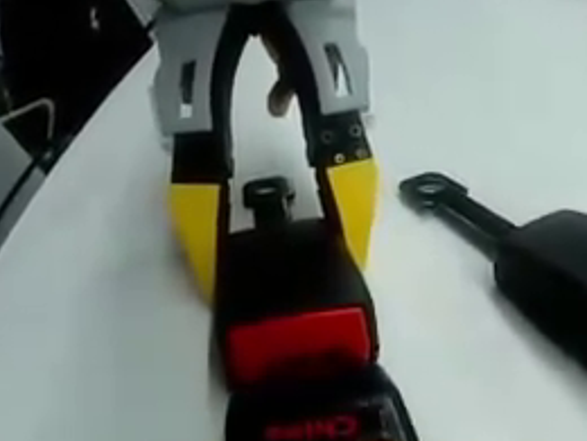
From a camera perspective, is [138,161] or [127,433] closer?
[127,433]

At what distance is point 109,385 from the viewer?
0.173 m

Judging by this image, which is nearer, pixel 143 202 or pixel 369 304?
pixel 369 304

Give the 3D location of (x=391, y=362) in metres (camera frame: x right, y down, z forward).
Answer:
(0.035, 0.051, 0.164)

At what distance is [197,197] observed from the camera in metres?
0.192

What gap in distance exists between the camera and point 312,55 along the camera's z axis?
0.651 feet

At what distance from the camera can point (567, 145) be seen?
28.7 centimetres

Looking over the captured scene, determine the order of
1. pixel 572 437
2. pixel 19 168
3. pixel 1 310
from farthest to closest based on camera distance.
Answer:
pixel 19 168 > pixel 1 310 > pixel 572 437

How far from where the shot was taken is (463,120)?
34.2cm

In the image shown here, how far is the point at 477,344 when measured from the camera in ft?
0.535

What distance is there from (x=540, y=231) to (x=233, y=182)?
7.52 inches

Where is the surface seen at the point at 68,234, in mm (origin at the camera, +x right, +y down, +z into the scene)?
(-147, 7, 287)

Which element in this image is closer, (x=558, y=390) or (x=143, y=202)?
(x=558, y=390)

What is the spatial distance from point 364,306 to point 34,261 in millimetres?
219

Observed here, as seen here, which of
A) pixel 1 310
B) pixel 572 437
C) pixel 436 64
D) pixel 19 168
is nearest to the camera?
pixel 572 437

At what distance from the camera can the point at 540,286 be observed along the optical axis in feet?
0.523

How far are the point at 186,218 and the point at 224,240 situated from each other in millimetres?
18

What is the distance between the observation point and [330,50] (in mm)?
201

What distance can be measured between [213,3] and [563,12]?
861 mm

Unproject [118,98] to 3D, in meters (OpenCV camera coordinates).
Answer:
(-0.224, -0.158, 0.571)

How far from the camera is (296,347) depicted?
0.142 meters

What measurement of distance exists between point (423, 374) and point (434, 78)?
0.358m

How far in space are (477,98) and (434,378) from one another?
0.299 metres
